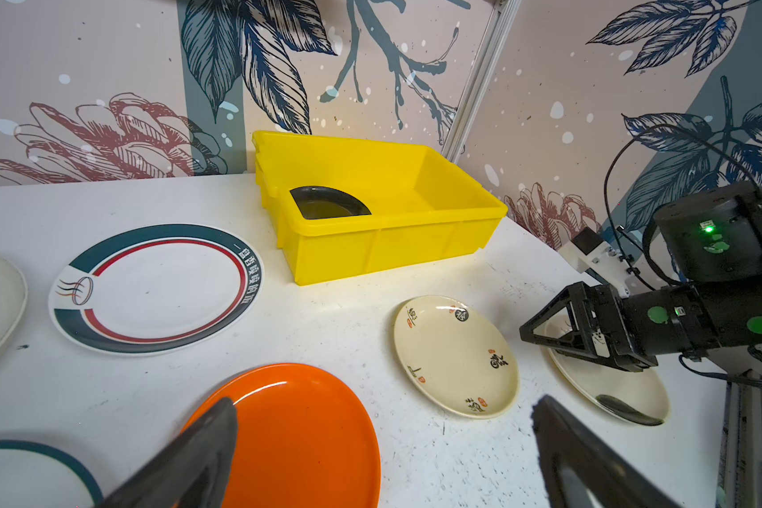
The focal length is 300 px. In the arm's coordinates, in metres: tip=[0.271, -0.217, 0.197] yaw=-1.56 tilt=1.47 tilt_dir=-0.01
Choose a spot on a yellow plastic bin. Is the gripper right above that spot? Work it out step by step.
Yellow plastic bin: pixel (402, 251)
Going straight down, the gripper lands: below the image
Offset right in the image ~ 0.070 m
Offset up in the image ~ 0.306 m
Image right, in the arm's axes = (cos(yaw), sin(yaw)) = (cos(-1.56), sin(-1.56)) = (0.011, -1.000)
Image up, in the arm's axes = (-sin(yaw), cos(yaw)) = (1.000, 0.011)
Move = offset right * image right + offset up * image up = 0.070 * (0.011, -1.000) + 0.306 * (1.000, 0.011) = (0.307, -0.067) m
New position = tip + move = (0.271, -0.217) + (0.307, -0.067) = (0.578, -0.284) m
Distance to move = sqrt(0.307**2 + (-0.067)**2) = 0.314 m
Lined up (within 0.02 m)? 0.314 >= 0.02, so no
